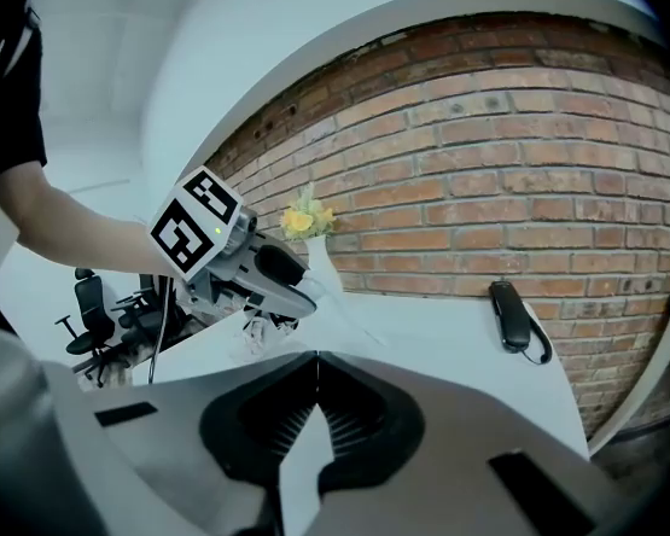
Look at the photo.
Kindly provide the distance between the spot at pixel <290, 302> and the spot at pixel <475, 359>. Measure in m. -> 0.303 metres
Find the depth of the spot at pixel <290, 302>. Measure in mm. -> 184 millimetres
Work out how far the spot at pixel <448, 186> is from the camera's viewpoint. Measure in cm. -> 35.2 centimetres
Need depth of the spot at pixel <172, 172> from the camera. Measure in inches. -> 32.2 inches
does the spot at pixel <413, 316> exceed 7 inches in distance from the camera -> yes
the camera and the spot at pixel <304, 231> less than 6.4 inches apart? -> no
